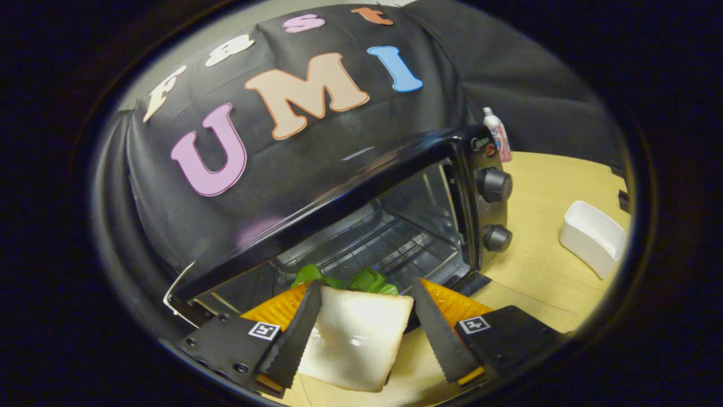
Tell which is farther away: point x=350, y=348 or point x=337, y=132. Tell me briefly.
Point x=337, y=132 is further away.

Measure the straight-line distance from point x=337, y=132 to point x=350, y=348. Tell me briefly.
approx 62.0 centimeters

please estimate depth for point x=340, y=134
Tell me briefly.
Approximately 56.0 centimeters.

Camera-to-point x=338, y=205 range? Tell me briefly.
It's roughly 9.9 centimeters from the lens.

